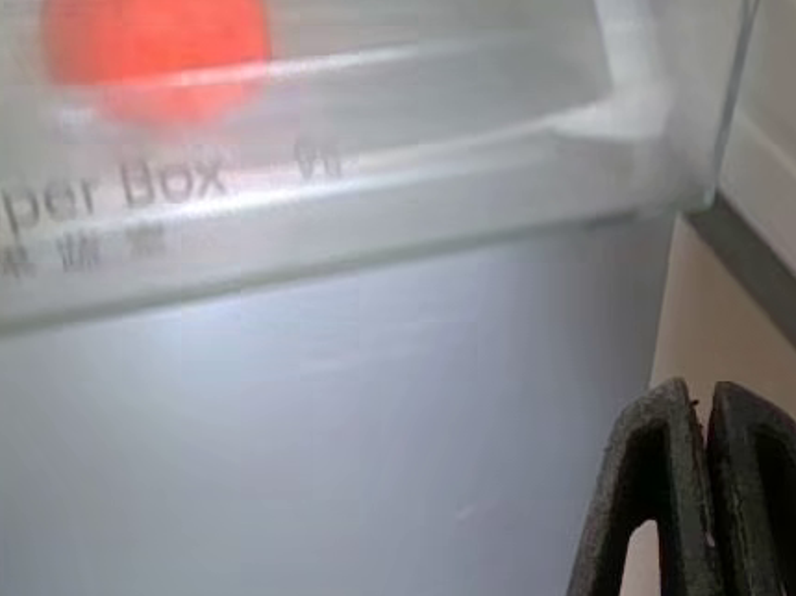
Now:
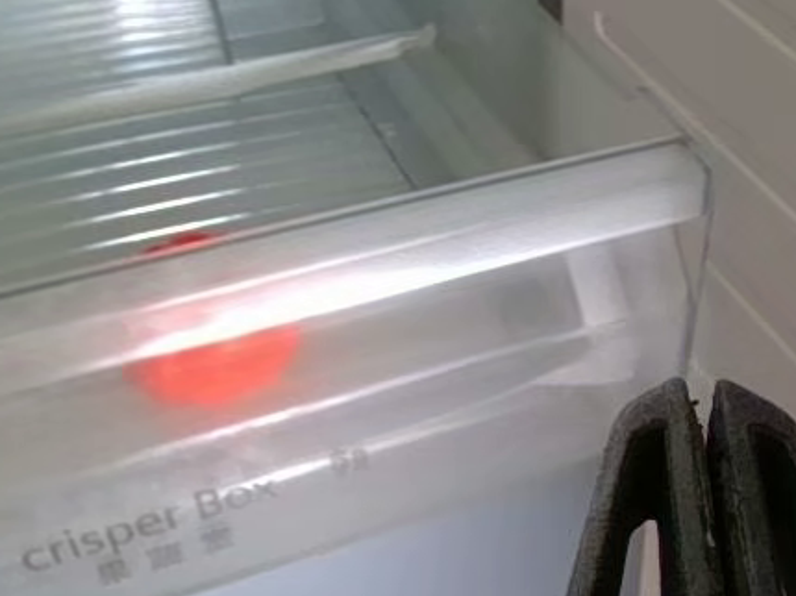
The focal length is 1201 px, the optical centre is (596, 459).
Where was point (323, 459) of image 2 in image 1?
[286, 163]
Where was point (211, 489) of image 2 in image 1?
[142, 166]
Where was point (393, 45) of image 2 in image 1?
out of view
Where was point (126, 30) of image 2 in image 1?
out of view
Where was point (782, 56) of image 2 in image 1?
out of view
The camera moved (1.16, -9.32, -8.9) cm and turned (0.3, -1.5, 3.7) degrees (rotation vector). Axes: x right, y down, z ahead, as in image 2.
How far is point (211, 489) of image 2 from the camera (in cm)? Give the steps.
Match in image 1: (142, 166)
Lens distortion: small
With the camera's turn undone = (142, 166) rotated by (-0.3, 1.5, -3.7) degrees = (161, 204)
Disparity in y = 204 - 489 = -285 px
Pixels from centre = 204 - 459 = -255 px
Depth = (focal length * move down - pixels from centre * move ahead) / disparity = (1201 * (-9.32) - (-255) * (-8.9)) / (-285) = (-11193.32 - 2269.5) / (-285) = -13462.82 / (-285) = 47.2 cm
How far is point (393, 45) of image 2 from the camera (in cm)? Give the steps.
Match in image 1: out of view, so can't triangulate
Estimated depth: about 64.3 cm
